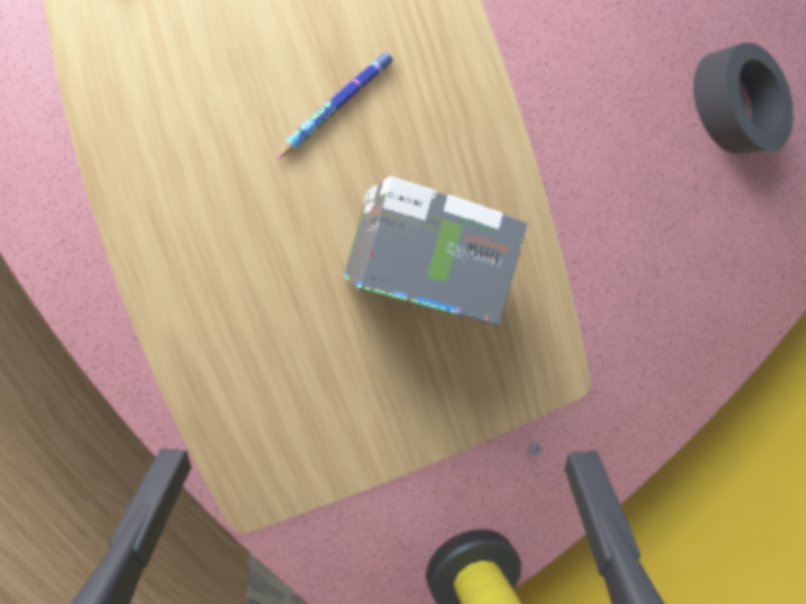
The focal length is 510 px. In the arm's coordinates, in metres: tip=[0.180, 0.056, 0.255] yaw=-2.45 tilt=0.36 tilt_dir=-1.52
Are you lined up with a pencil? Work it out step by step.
Pencil: pixel (335, 103)
Going straight down, the gripper lands at: (321, 318)
Error right in the image ≈ 0.011 m
Error up in the image ≈ 0.159 m
Image right, in the arm's axes = (cos(yaw), sin(yaw)) = (cos(-2.45), sin(-2.45)) = (-0.770, -0.638)
Image up, in the arm's axes = (-sin(yaw), cos(yaw)) = (0.638, -0.770)
Move = error right · image right + error up · image up = 0.011 · (-0.770, -0.638) + 0.159 · (0.638, -0.770) = (0.093, -0.129) m
Goal = tip + move = (0.180, 0.056) + (0.093, -0.129) = (0.273, -0.073) m
Length of the move = √(0.093² + (-0.129)²) = 0.159 m
Lined up (within 0.02 m)? 0.159 ≥ 0.02, so no
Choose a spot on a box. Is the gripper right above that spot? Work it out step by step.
Box: pixel (436, 251)
Going straight down, the gripper lands at: (321, 318)
Error right in the image ≈ 0.062 m
Error up in the image ≈ 0.051 m
Image right, in the arm's axes = (cos(yaw), sin(yaw)) = (cos(-2.45), sin(-2.45)) = (-0.770, -0.638)
Image up, in the arm's axes = (-sin(yaw), cos(yaw)) = (0.638, -0.770)
Move = error right · image right + error up · image up = 0.062 · (-0.770, -0.638) + 0.051 · (0.638, -0.770) = (-0.015, -0.079) m
Goal = tip + move = (0.180, 0.056) + (-0.015, -0.079) = (0.165, -0.023) m
Length of the move = √((-0.015)² + (-0.079)²) = 0.080 m
Lined up (within 0.02 m)? 0.080 ≥ 0.02, so no
